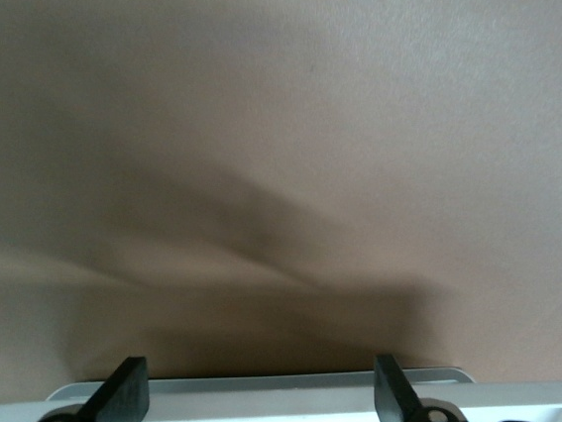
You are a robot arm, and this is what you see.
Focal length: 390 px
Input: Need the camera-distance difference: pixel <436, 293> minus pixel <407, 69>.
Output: 6.3 centimeters
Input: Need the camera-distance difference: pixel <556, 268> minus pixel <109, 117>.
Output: 5.1 centimeters
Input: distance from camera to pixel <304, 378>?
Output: 25.6 centimeters
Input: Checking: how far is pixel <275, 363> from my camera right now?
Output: 26.0 centimeters
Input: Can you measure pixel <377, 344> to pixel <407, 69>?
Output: 17.4 centimeters
